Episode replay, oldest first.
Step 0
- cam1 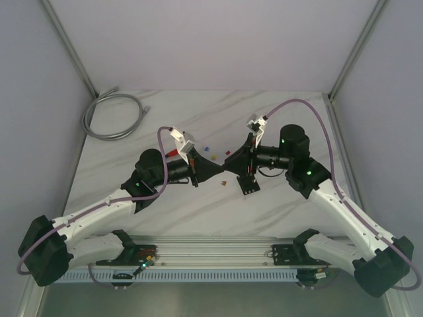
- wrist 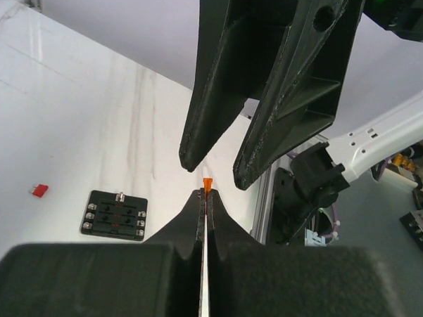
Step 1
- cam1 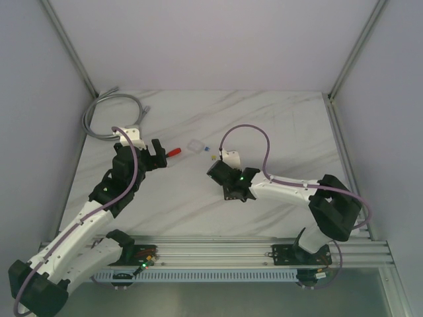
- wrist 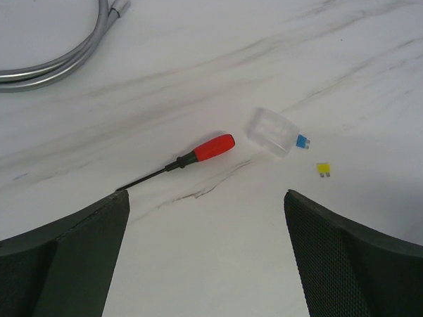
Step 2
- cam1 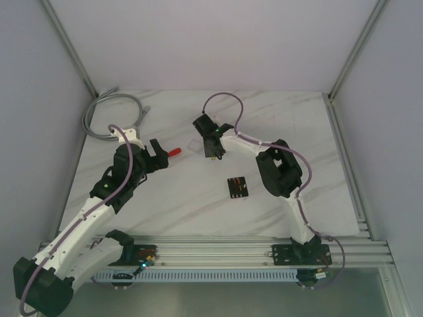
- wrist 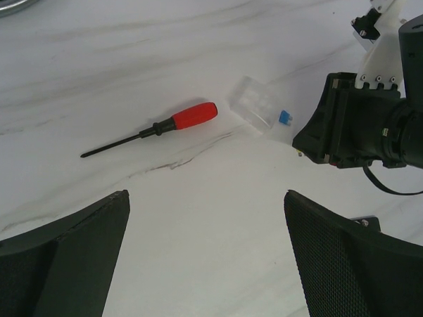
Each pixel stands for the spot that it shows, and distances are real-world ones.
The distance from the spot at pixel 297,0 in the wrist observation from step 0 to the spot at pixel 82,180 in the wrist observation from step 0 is 0.39 metres.
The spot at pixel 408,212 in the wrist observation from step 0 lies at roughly 0.69 metres from the camera.
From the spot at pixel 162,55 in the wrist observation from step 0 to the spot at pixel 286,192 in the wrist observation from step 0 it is 0.44 metres.
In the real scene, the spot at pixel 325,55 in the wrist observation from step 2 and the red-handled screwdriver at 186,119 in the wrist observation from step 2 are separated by 0.28 metres, point to point.
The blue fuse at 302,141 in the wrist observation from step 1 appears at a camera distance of 0.41 metres.
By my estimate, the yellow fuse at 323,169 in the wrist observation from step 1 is 0.40 metres from the camera.
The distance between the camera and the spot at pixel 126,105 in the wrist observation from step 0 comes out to 0.56 metres.
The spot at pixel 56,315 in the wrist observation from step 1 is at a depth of 0.09 metres.
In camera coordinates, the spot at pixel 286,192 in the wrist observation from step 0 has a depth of 0.52 metres.
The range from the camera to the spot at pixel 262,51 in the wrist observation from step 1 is 0.46 metres.
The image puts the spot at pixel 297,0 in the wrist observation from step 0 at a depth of 0.13 metres.
